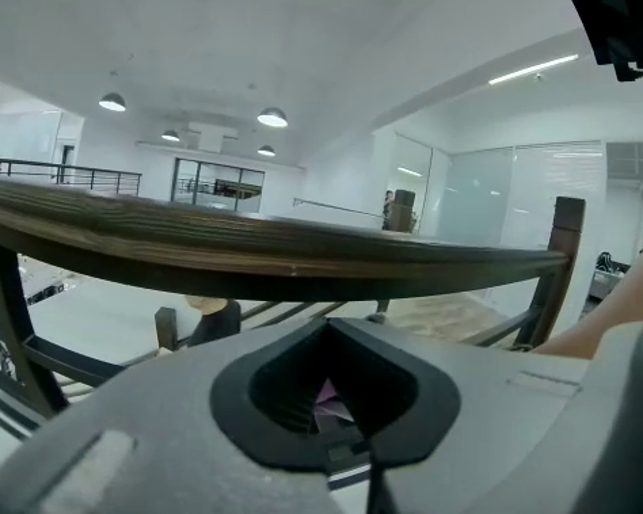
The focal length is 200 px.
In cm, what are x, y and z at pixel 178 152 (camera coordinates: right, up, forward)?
(-470.9, 321.8, 528.0)

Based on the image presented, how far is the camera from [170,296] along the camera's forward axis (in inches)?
59.79

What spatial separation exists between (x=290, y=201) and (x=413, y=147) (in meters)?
4.89

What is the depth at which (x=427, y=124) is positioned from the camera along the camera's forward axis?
8.779 ft

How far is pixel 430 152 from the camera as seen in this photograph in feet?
9.67

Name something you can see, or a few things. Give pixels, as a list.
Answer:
- handrail [225,246]

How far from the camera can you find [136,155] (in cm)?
482.7

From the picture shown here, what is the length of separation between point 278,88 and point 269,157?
301.8 centimetres

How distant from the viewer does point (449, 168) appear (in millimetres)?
3055

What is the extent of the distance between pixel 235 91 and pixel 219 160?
287.5 centimetres

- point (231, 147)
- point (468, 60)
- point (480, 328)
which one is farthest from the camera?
point (231, 147)

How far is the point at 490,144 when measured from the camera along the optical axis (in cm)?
224.2

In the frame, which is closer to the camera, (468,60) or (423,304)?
(468,60)

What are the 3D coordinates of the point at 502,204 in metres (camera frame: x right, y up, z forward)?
(2.532, 0.633, 2.235)

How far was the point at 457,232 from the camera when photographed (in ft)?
9.85

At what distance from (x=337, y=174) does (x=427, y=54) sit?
2.79m

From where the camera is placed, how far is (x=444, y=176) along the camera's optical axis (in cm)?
310.2
